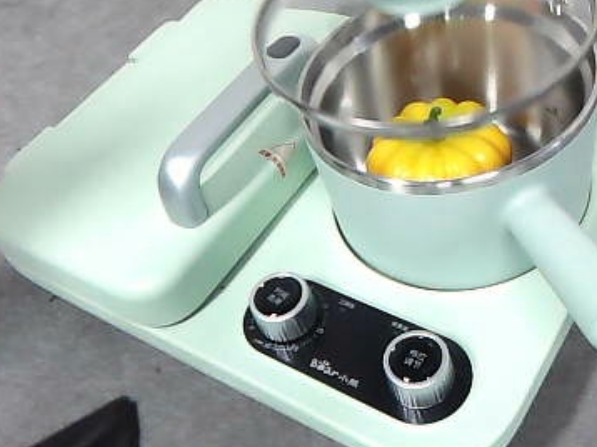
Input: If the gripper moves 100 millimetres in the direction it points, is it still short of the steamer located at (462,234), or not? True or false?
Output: True.
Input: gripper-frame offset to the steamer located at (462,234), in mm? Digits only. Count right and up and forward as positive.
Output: +34, -58, +238
